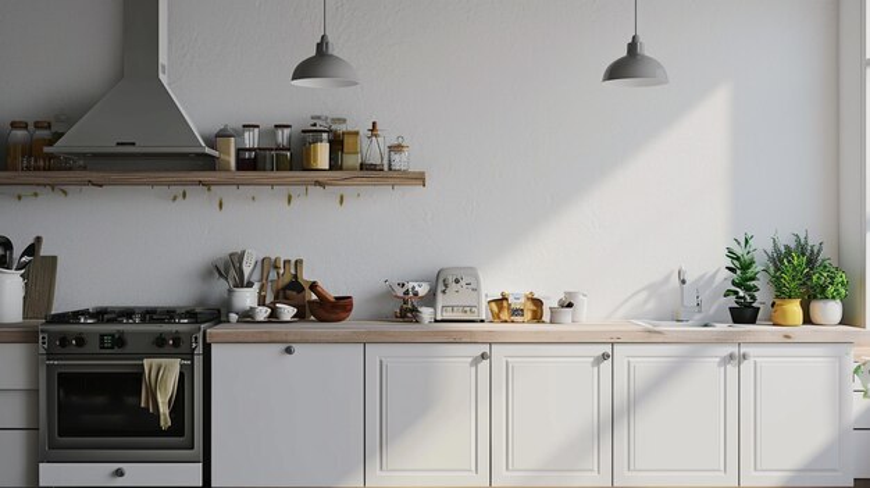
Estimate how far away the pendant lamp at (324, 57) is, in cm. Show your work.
Edges: (290, 77), (358, 77)
Real size ≈ 30.0 cm
Apparent size = 358 − 290 = 68 px
Focal length ≈ 930 px
Distance from the camera = focal length × real size / apparent size = 930 × 30.0 / 68 = 410.3 cm
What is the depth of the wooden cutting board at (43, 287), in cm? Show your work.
Edges: (43, 255), (37, 320)
Real size ≈ 34.4 cm
Apparent size = √((43 − 37)² + (320 − 255)²) = 65 px
Distance from the camera = focal length × real size / apparent size = 930 × 34.4 / 65 = 492.2 cm
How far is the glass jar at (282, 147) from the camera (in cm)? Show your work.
Edges: (283, 124), (282, 170)
Real size ≈ 24.5 cm
Apparent size = √((283 − 282)² + (170 − 124)²) = 46 px
Distance from the camera = focal length × real size / apparent size = 930 × 24.5 / 46 = 495.3 cm
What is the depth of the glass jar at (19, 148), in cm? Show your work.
Edges: (19, 120), (15, 171)
Real size ≈ 26.5 cm
Apparent size = √((19 − 15)² + (171 − 120)²) = 51 px
Distance from the camera = focal length × real size / apparent size = 930 × 26.5 / 51 = 483.2 cm
